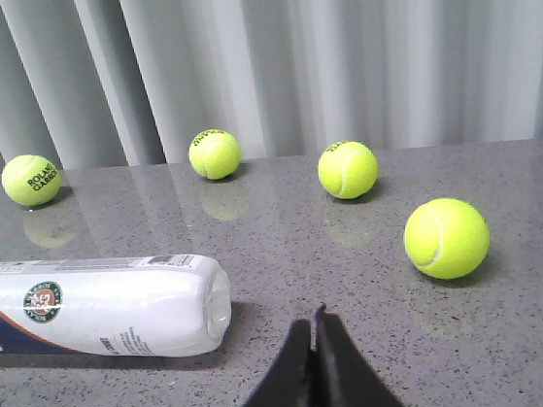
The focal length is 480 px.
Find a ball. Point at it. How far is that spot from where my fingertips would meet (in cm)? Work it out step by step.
Where the fingertips would meet: pixel (320, 353), depth ≈ 11.7 cm
Ball: pixel (445, 235), depth ≈ 36.9 cm
Forward = object depth - fingertip depth = 36.9 - 11.7 = 25.2 cm
Right of the fingertips ≈ 10.3 cm
Down from the fingertips ≈ -2.1 cm
Distance = √(forward² + right² + down²) = √(25.2² + 10.3² + (-2.1)²) = 27.3 cm
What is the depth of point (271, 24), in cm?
64.2
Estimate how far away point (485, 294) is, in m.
0.378
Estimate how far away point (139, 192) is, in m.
0.648
